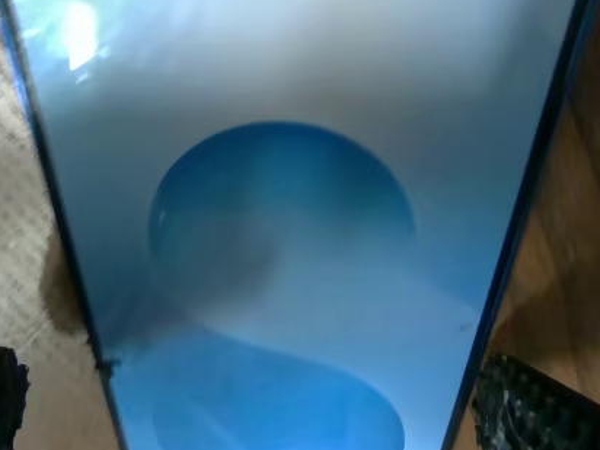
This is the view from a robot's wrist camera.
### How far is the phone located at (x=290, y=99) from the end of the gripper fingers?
About 5.7 centimeters

